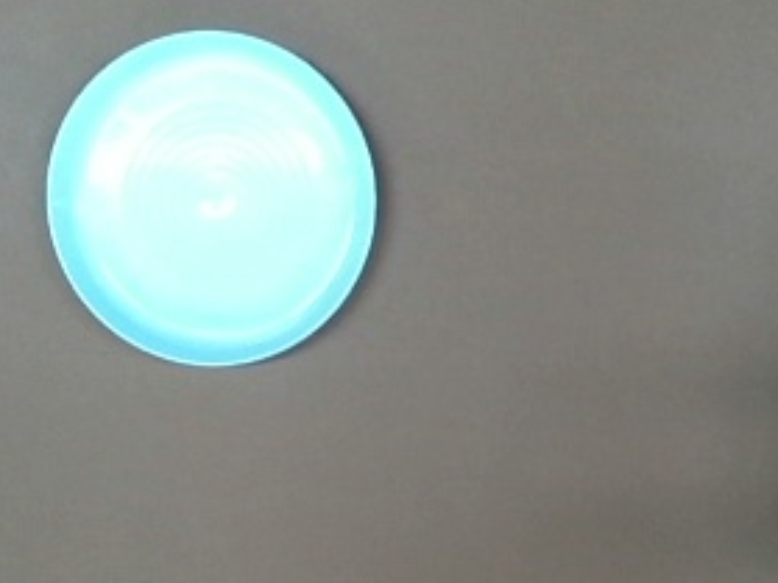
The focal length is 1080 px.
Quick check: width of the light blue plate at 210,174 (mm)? 184 mm.
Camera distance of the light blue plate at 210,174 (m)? 0.611 m.
